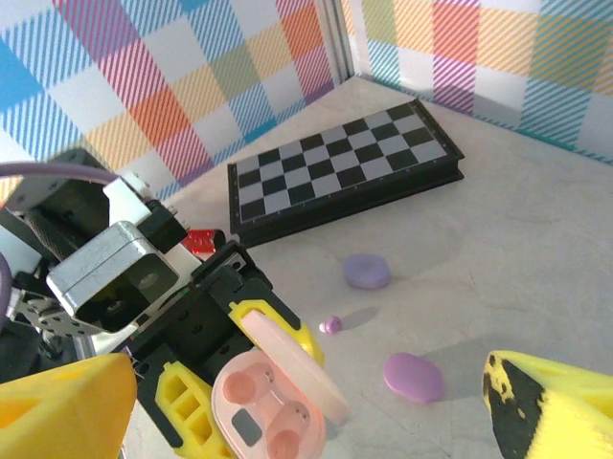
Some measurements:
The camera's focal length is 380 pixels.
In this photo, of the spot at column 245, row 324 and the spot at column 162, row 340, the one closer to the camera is the spot at column 245, row 324.
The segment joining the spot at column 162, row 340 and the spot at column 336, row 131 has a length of 53 cm.
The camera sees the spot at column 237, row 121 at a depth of 81 cm.
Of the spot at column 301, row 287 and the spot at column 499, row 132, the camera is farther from the spot at column 499, row 132.
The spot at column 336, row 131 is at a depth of 66 cm.
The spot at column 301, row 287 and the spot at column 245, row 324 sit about 36 cm from each other.
